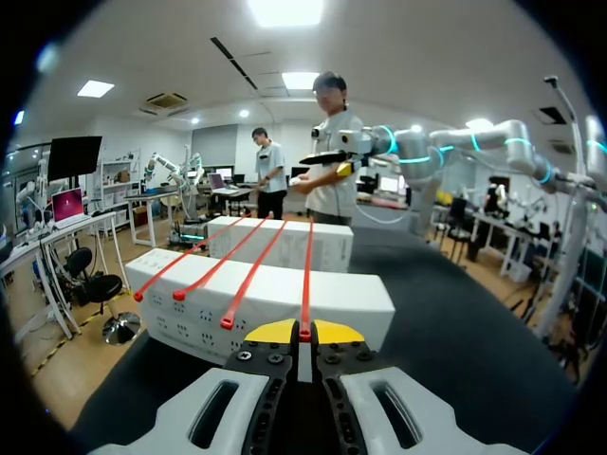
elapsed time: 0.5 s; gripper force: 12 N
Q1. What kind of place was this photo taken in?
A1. It was taken indoors, in a robotics lab or workshop with desks and robot arms.

Q2. Which is the far one, the point at 285,100 or the point at 286,243? Format: JSON
A2. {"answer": "point at 285,100"}

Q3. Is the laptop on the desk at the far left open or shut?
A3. Open

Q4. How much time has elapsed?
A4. 0.5 s

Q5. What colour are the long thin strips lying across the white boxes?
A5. The strips are red.

Q6. Please tell me whether the spot at pixel 307,275 or the point at 468,256 is farther from the camera. Format: JSON
A6. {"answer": "point at 468,256"}

